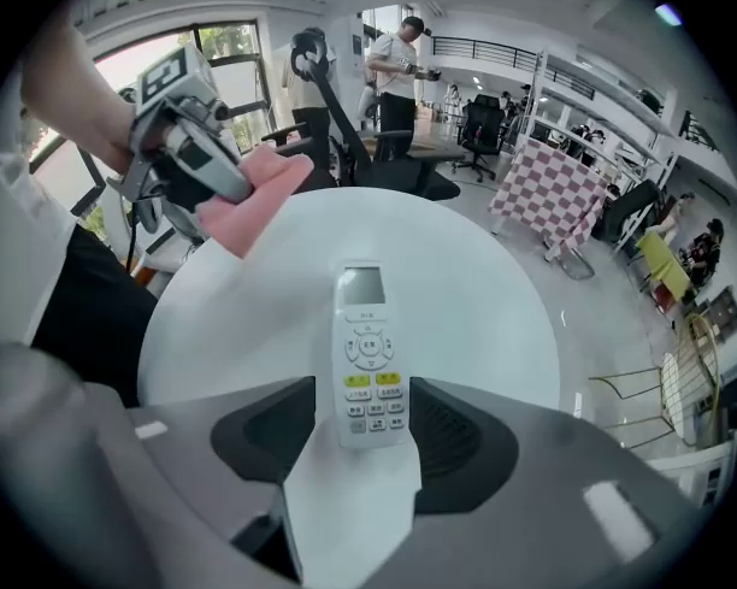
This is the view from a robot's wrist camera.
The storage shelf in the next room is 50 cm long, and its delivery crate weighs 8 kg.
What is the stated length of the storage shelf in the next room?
50 cm
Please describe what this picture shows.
A white remote control with two yellow buttons lies on a round white table between the jaws of a gripper, while a pink cloth is held nearby and several people are visible in a bright indoor space behind.
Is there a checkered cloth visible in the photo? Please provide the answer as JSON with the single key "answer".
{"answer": "yes"}
Distance of the spot at pixel (x=305, y=166) from the lens, in centimeters?
About 14.8 cm
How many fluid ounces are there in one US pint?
One US pint contains 16 US fluid ounces.
Is the remote at (x=369, y=359) in excess of 4 cm from the lens?
Yes
If I'm looking through this camera, how far away is the spot at pixel (x=354, y=205), in centimeters?
About 26.8 cm
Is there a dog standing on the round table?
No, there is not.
